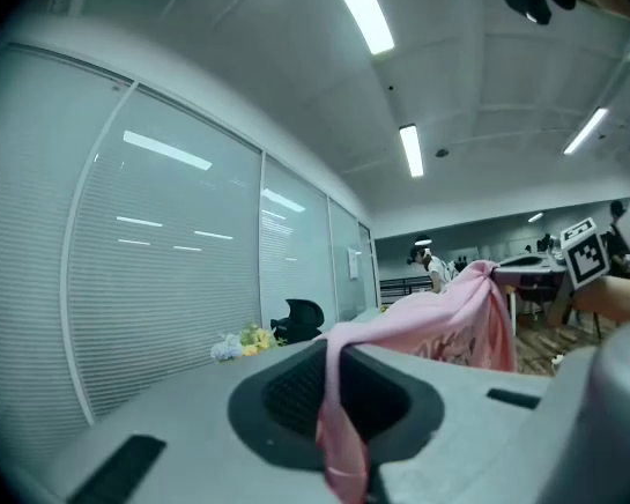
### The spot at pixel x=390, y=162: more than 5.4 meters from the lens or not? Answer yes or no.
No.

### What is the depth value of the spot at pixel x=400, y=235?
3.60 meters.

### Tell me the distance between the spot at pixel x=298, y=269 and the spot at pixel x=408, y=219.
I'd say 3.02 meters.

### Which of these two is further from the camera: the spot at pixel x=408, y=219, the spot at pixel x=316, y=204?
Farther: the spot at pixel x=408, y=219

